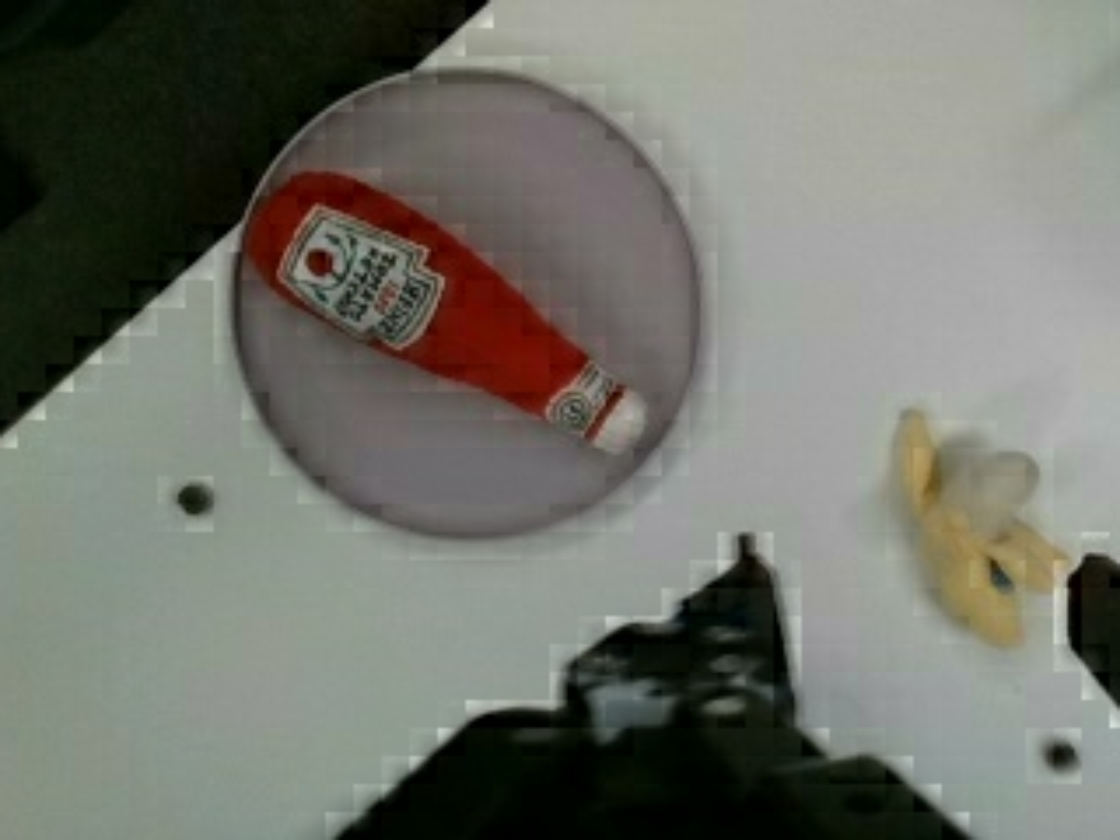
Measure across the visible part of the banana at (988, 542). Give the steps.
True span: about 11.5 cm
Edges: (953, 440), (1021, 638)
Span in the image = sqrt((1021 - 953)^2 + (638 - 440)^2) = 209 px
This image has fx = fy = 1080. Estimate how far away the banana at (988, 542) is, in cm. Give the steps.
Depth = focal length * true span / span in the image = 1080 * 11.5 / 209 = 59.4 cm
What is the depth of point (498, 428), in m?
0.578
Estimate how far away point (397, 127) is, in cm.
57.3
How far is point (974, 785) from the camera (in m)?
0.594
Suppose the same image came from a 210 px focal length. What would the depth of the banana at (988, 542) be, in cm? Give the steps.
Depth = focal length * true span / span in the image = 210 * 11.5 / 209 = 11.6 cm
